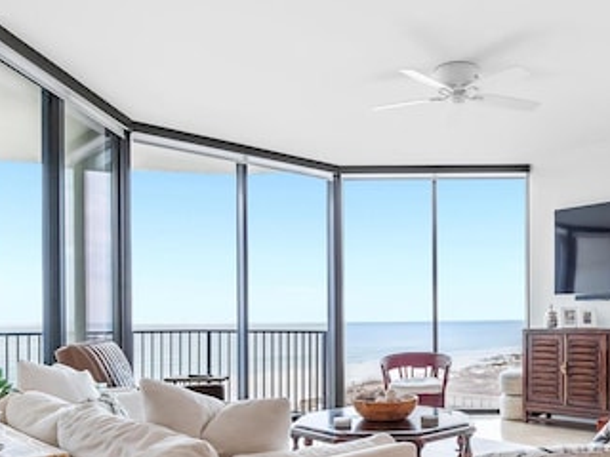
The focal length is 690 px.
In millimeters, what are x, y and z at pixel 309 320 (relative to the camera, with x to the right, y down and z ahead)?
(73, 1120, 8296)

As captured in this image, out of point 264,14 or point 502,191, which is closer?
point 264,14

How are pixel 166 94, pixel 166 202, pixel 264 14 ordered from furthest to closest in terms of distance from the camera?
pixel 166 202 → pixel 166 94 → pixel 264 14

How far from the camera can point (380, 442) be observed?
90.8 inches

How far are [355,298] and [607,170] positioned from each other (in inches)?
119

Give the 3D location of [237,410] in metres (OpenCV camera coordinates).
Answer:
(-0.21, 0.58, 2.21)

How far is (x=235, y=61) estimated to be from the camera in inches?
178

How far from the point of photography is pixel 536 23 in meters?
3.65

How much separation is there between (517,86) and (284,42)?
1721 mm

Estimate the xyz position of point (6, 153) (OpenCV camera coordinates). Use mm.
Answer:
(-1856, -460, 4737)

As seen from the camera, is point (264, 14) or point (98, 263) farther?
point (98, 263)

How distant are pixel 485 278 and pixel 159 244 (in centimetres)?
411

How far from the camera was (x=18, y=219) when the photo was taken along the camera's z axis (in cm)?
469

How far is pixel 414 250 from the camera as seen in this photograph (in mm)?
8996

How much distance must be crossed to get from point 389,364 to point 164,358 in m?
2.92

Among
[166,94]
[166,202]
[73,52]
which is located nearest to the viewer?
[73,52]

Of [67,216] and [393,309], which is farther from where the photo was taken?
[393,309]

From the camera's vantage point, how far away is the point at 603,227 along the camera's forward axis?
627 centimetres

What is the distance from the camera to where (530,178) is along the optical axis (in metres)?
7.12

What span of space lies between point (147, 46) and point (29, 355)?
8.43 ft

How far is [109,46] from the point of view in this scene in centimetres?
436

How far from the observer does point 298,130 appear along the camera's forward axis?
6.22 metres

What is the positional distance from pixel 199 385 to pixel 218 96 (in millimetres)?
2147
